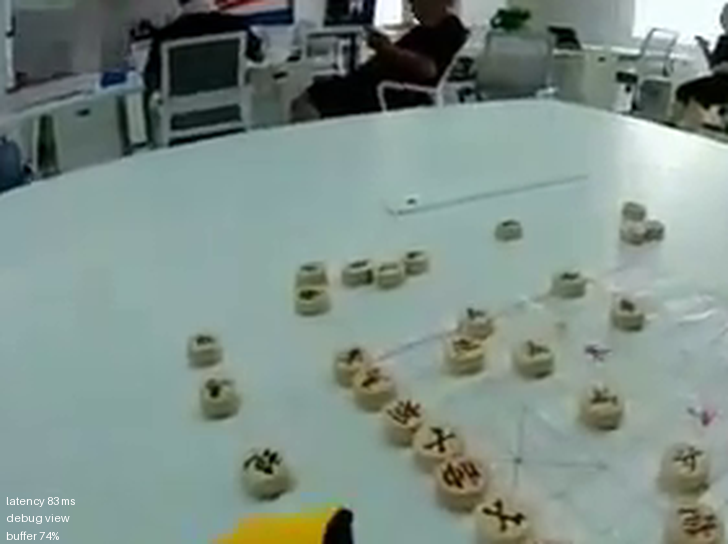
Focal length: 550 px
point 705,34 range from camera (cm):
388.9
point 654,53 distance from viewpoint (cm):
394.6
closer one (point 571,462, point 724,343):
point 571,462
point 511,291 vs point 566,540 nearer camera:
point 566,540
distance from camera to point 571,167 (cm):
71.3
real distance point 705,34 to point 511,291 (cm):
500.5
